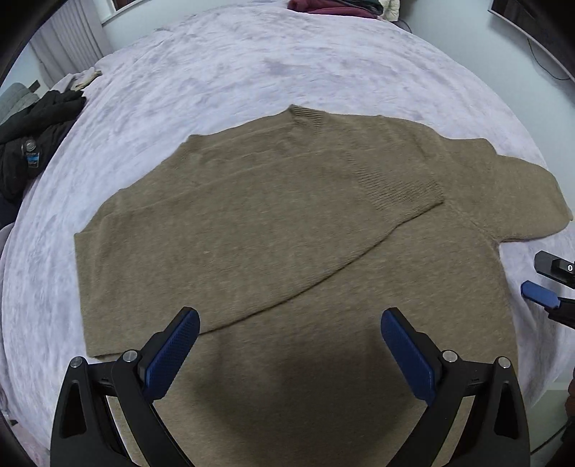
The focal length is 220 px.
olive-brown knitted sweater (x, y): (287, 223)
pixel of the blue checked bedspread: Blue checked bedspread not visible.
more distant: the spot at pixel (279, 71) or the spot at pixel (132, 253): The spot at pixel (279, 71).
